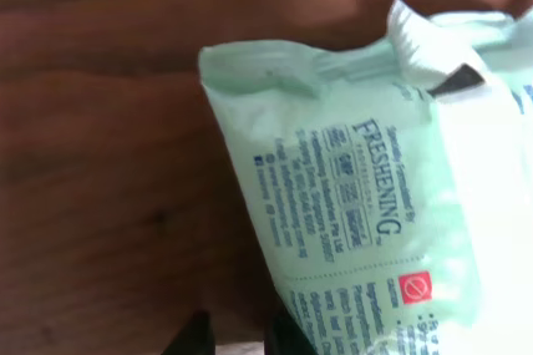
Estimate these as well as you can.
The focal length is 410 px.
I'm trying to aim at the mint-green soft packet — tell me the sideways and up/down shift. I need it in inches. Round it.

1 inch to the right, 2 inches up

